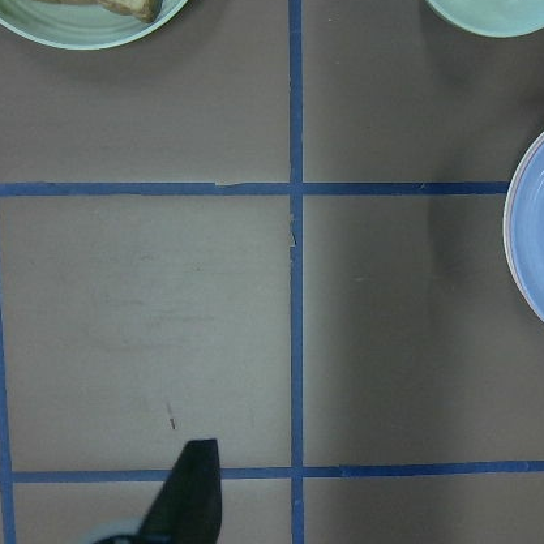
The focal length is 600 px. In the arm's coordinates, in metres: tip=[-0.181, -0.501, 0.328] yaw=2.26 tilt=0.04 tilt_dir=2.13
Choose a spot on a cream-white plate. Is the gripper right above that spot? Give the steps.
Cream-white plate: at (76, 28)
Where the gripper would land: (351, 258)
Gap right in the image ~ -0.205 m
Gap up in the image ~ 0.181 m
Image right, in the arm's axes = (cos(yaw), sin(yaw)) = (cos(2.26), sin(2.26)) = (-0.636, 0.772)
Image up, in the arm's axes = (-sin(yaw), cos(yaw)) = (-0.772, -0.636)
Move = gap right * image right + gap up * image up = -0.205 * (-0.636, 0.772) + 0.181 * (-0.772, -0.636) = (-0.009, -0.273) m
New position = tip + move = (-0.181, -0.501) + (-0.009, -0.273) = (-0.190, -0.774) m
Distance to move = sqrt((-0.009)**2 + (-0.273)**2) = 0.273 m
Lined up (within 0.02 m)? 0.273 >= 0.02, so no
